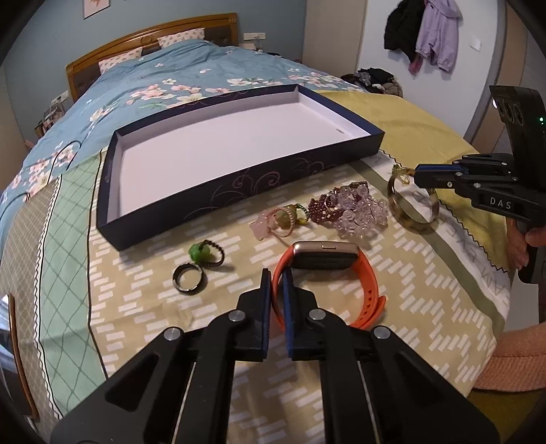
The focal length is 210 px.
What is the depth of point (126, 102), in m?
0.464
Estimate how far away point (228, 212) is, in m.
0.167
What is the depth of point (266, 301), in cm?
8.7
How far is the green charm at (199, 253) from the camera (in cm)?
14.3
